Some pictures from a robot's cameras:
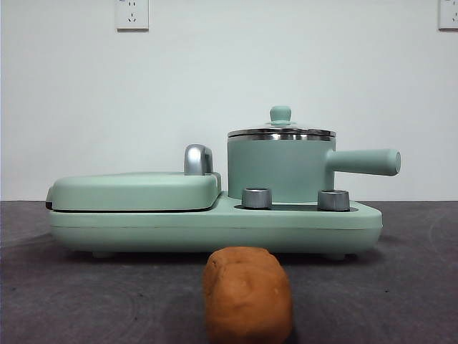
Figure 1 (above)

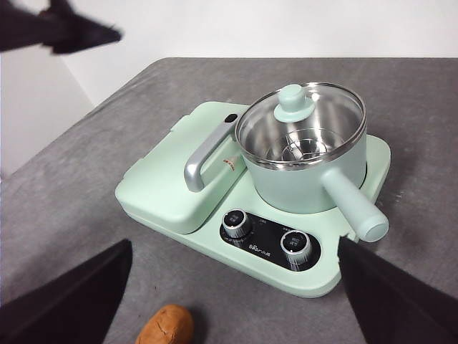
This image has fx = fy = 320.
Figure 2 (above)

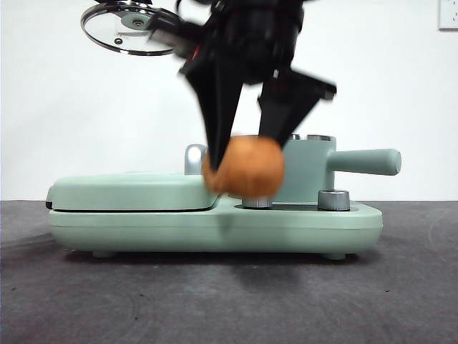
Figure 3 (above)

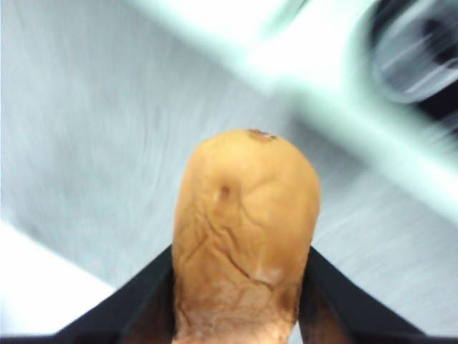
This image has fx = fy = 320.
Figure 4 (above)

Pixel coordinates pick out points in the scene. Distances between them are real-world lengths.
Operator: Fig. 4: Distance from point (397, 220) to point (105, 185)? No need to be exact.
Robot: 20 centimetres
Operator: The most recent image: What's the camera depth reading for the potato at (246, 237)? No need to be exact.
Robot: 9 centimetres
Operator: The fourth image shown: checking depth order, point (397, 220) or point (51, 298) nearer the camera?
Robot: point (397, 220)
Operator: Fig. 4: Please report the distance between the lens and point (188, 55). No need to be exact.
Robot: 20 centimetres
